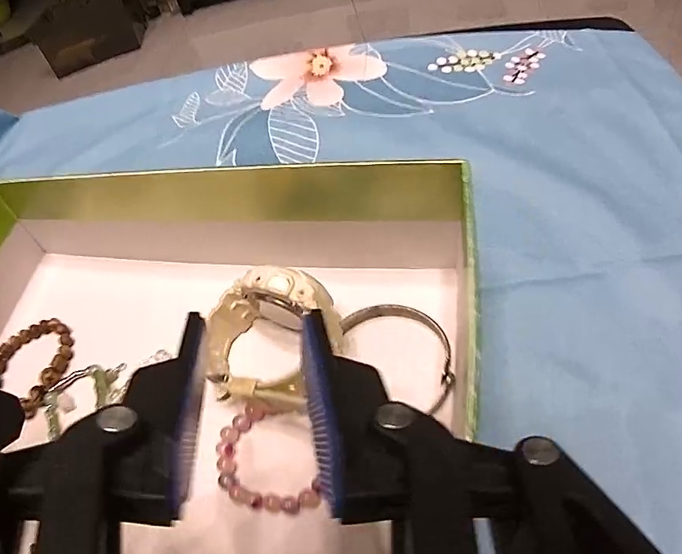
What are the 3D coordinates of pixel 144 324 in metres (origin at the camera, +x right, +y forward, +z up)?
(-0.107, 0.250, -0.028)

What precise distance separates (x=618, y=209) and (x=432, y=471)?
23.8 cm

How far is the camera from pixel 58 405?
22.5cm

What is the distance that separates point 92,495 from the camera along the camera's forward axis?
0.201ft

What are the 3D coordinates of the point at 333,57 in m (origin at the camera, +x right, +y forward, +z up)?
(-0.002, 0.372, 0.181)

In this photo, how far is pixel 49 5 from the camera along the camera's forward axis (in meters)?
1.405

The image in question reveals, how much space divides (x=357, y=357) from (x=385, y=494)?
150mm

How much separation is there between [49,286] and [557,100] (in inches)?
14.83

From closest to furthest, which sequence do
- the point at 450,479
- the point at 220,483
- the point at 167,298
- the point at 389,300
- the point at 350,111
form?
the point at 450,479, the point at 220,483, the point at 389,300, the point at 167,298, the point at 350,111

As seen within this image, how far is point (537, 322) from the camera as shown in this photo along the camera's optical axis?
22.1 cm

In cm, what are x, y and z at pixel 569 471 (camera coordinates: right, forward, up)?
(4.2, 7.5, -3.6)

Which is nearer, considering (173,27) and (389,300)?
(389,300)

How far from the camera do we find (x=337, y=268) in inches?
9.95

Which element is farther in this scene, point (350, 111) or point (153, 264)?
point (350, 111)

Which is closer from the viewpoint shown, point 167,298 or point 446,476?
point 446,476

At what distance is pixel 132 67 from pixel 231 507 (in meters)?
1.587

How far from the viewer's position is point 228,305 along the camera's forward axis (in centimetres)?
22.6

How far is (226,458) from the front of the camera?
0.200 metres

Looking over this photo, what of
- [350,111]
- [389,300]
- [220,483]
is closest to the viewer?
[220,483]

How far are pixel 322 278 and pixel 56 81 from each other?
1.763 metres

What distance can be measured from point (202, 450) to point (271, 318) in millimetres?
71

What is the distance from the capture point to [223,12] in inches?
59.59

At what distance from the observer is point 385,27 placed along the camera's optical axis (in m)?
1.280
